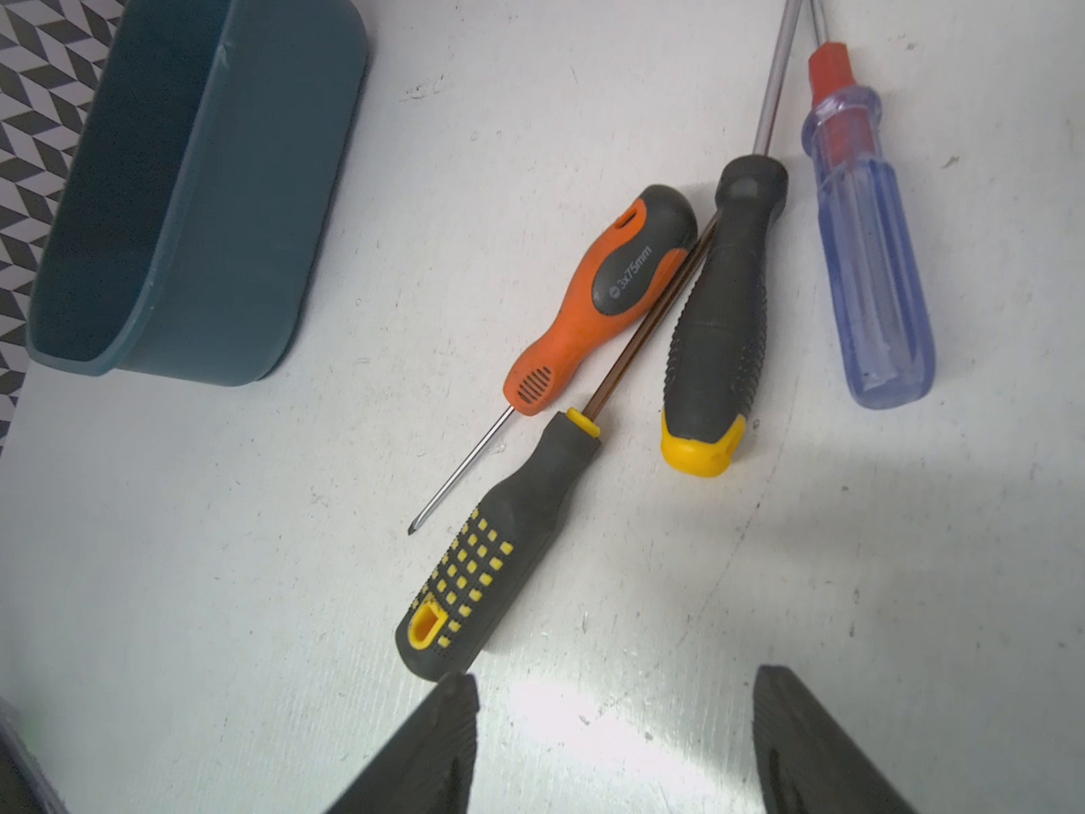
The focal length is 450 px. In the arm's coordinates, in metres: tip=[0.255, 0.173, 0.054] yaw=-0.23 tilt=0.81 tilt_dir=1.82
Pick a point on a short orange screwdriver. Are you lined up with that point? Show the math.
Short orange screwdriver: at (599, 296)
Where the gripper would land, going straight down: (667, 643)
Gap right in the image ≈ -0.012 m
Gap up in the image ≈ 0.098 m
Image right, in the arm's axes = (cos(yaw), sin(yaw)) = (cos(-0.23), sin(-0.23)) = (0.974, -0.228)
Image up, in the arm's axes = (-sin(yaw), cos(yaw)) = (0.228, 0.974)
Move = gap right × image right + gap up × image up = -0.012 × (0.974, -0.228) + 0.098 × (0.228, 0.974) = (0.011, 0.098) m
New position = tip + move = (0.255, 0.173) + (0.011, 0.098) = (0.266, 0.271) m
Distance to move = √(0.011² + 0.098²) = 0.099 m
Lined up (within 0.02 m)? 0.099 ≥ 0.02, so no
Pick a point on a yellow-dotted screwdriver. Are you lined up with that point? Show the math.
Yellow-dotted screwdriver: at (500, 557)
Where the gripper would land, going straight down: (667, 643)
Gap right in the image ≈ -0.046 m
Gap up in the image ≈ 0.023 m
Image right, in the arm's axes = (cos(yaw), sin(yaw)) = (cos(-0.23), sin(-0.23)) = (0.974, -0.228)
Image up, in the arm's axes = (-sin(yaw), cos(yaw)) = (0.228, 0.974)
Move = gap right × image right + gap up × image up = -0.046 × (0.974, -0.228) + 0.023 × (0.228, 0.974) = (-0.040, 0.033) m
New position = tip + move = (0.255, 0.173) + (-0.040, 0.033) = (0.215, 0.206) m
Distance to move = √((-0.040)² + 0.033²) = 0.052 m
Lined up (within 0.02 m)? 0.052 ≥ 0.02, so no
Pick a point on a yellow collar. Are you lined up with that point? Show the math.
Yellow collar: at (584, 424)
Where the gripper would land, going straight down: (667, 643)
Gap right in the image ≈ -0.022 m
Gap up in the image ≈ 0.063 m
Image right, in the arm's axes = (cos(yaw), sin(yaw)) = (cos(-0.23), sin(-0.23)) = (0.974, -0.228)
Image up, in the arm's axes = (-sin(yaw), cos(yaw)) = (0.228, 0.974)
Move = gap right × image right + gap up × image up = -0.022 × (0.974, -0.228) + 0.063 × (0.228, 0.974) = (-0.007, 0.066) m
New position = tip + move = (0.255, 0.173) + (-0.007, 0.066) = (0.248, 0.239) m
Distance to move = √((-0.007)² + 0.066²) = 0.066 m
Lined up (within 0.02 m)? 0.066 ≥ 0.02, so no
